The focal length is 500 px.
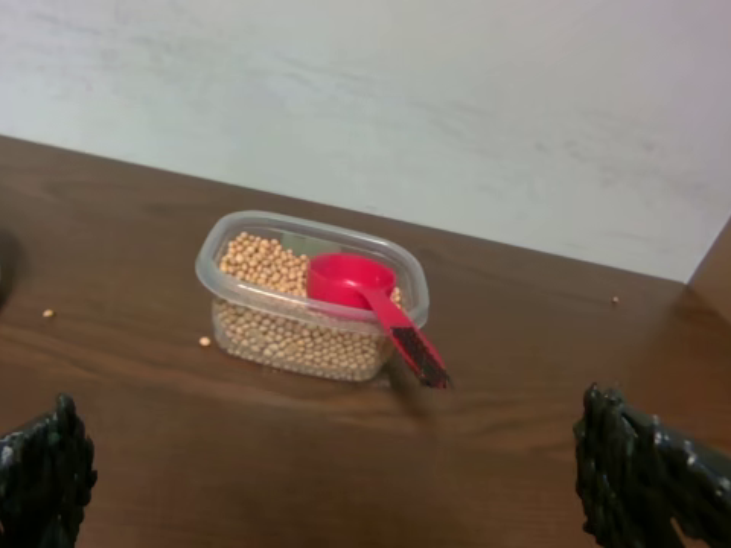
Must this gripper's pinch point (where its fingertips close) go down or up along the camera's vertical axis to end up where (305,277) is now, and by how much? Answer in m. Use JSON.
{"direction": "up", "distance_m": 0.031}

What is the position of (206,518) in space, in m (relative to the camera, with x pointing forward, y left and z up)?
(0.245, 0.081, -0.124)

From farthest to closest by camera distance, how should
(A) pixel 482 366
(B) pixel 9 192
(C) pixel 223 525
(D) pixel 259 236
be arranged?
(B) pixel 9 192, (A) pixel 482 366, (D) pixel 259 236, (C) pixel 223 525

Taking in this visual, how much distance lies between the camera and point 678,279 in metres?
0.723

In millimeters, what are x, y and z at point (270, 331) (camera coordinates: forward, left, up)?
(322, 63, -38)

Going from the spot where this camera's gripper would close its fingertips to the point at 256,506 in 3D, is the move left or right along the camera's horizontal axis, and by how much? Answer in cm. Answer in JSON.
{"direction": "left", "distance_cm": 5.0}

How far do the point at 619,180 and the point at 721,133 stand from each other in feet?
0.406

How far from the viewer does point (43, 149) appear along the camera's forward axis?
0.557 metres

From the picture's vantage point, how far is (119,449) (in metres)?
0.262

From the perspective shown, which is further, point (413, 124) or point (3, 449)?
point (413, 124)

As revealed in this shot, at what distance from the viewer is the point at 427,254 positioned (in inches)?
22.84

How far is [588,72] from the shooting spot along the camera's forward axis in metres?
0.580

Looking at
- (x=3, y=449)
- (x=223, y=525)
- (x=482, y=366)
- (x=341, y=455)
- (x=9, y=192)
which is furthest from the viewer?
(x=9, y=192)

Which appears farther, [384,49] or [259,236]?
[384,49]

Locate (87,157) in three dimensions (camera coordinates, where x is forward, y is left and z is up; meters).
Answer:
(0.566, 0.335, 0.141)

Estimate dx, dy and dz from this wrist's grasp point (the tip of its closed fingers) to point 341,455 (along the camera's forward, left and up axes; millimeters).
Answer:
(206, 7, -76)

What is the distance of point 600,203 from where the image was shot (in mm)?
664

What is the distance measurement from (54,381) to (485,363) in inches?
12.56

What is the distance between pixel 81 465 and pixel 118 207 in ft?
1.480

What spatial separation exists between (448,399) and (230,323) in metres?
0.168

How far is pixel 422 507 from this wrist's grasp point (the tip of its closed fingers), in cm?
21.9

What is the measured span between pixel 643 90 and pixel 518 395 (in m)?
0.419

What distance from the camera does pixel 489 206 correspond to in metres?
0.651

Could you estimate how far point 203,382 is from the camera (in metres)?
0.319

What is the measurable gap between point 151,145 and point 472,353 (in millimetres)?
435

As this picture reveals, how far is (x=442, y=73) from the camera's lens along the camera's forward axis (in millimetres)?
562
